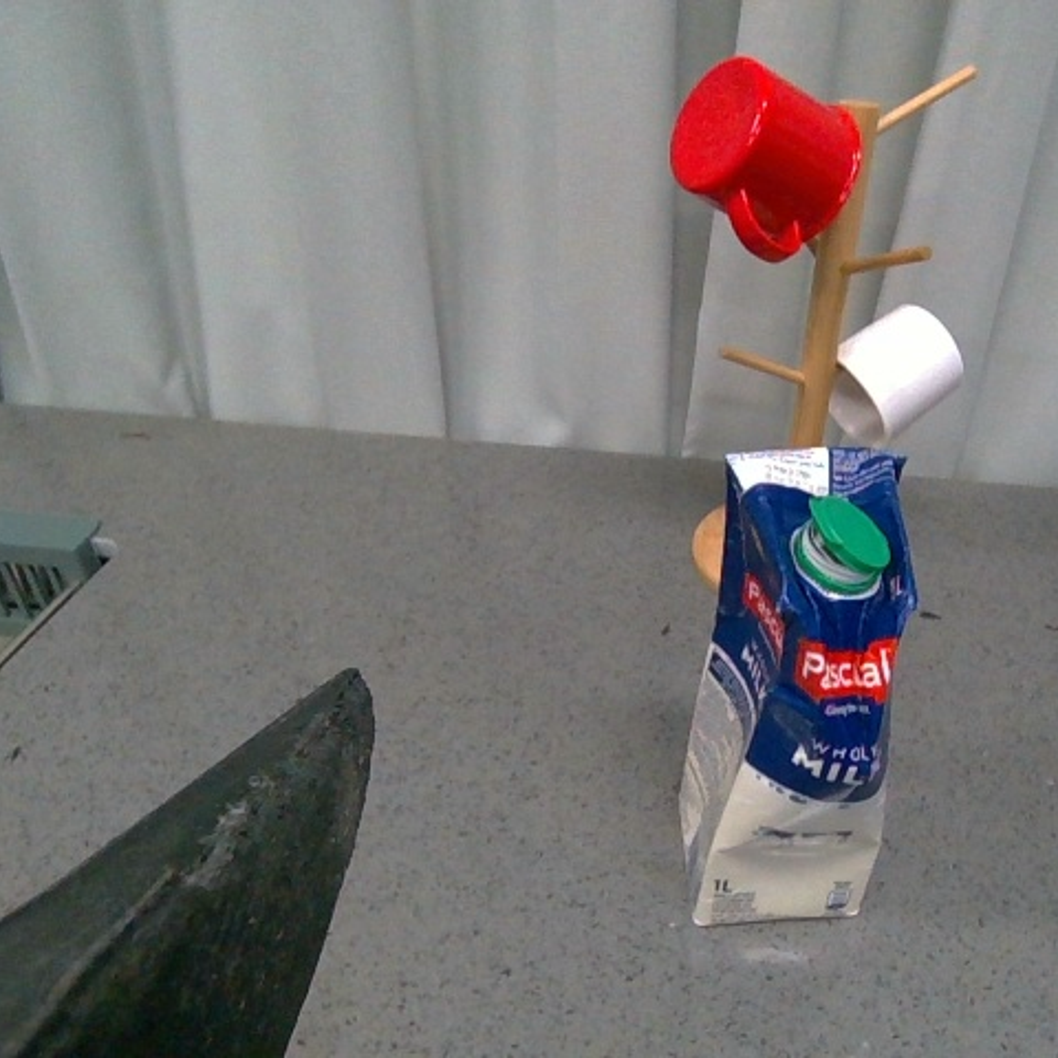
Query: Estimate the physical length of the red mug at (768, 153) from the picture. Answer in inches.
Result: 3.7 inches.
Query: Planning a pinch grasp on the cup at (900, 364): how wide is it in inches?
Result: 2.4 inches.
Query: Can you estimate how long the cup at (900, 364) is in inches?
Result: 3.5 inches.
